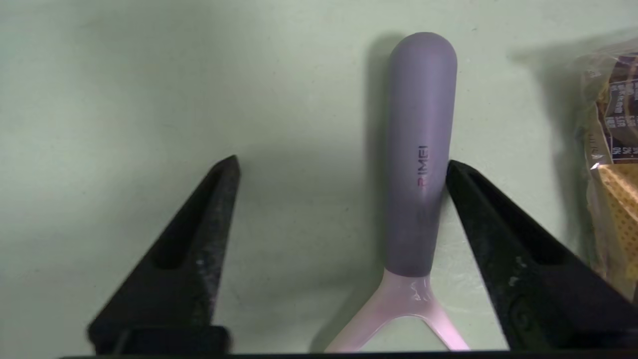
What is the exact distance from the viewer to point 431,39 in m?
0.10

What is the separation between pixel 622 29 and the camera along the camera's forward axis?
0.13 meters

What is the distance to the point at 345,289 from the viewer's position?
0.438 feet

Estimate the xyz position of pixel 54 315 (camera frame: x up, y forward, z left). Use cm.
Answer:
(-5.6, 13.2, 11.0)

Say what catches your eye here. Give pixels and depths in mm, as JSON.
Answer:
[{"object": "Y-peeler", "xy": [421, 155], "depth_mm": 110}]

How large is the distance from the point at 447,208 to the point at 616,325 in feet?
0.23

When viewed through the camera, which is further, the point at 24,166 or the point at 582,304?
the point at 24,166

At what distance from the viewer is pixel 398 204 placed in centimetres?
11.6

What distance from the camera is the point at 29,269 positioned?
130 mm

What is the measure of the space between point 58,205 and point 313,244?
0.10m

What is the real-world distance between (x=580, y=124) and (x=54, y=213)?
21.1 centimetres

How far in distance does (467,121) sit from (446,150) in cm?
2.5

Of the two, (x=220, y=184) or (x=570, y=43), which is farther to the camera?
(x=570, y=43)

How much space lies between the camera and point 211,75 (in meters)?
0.12

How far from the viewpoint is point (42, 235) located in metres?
0.13

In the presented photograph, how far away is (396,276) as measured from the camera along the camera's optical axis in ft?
0.40

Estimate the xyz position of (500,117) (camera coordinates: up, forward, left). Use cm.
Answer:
(2.6, 12.8, -7.3)
